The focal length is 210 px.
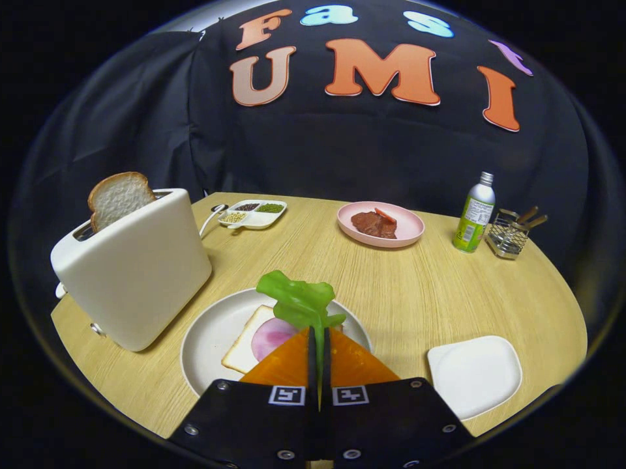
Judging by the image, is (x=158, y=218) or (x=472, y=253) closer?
(x=158, y=218)

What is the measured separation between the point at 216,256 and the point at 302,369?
1.165 feet

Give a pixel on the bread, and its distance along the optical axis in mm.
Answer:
(243, 345), 182 mm

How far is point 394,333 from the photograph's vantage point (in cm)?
22.3

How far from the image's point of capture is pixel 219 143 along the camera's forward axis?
87.4cm

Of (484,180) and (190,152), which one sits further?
(190,152)

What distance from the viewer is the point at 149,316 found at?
0.18m

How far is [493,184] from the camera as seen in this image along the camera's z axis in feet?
1.72

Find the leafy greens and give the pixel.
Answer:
(297, 299)

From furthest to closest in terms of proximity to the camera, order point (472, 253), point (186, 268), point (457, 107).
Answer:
point (457, 107) > point (472, 253) > point (186, 268)

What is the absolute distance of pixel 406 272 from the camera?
34.6 cm

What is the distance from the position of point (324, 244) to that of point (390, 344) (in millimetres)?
273

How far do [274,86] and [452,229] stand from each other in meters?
0.85

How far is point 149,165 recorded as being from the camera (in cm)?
68.9

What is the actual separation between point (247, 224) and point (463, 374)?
514mm

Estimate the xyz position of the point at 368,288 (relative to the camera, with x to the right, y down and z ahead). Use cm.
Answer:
(8.5, 9.4, 31.1)

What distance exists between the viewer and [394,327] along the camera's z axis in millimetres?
233

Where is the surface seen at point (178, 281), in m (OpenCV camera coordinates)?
(-0.178, 0.069, 0.236)

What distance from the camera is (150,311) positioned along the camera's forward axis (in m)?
0.18
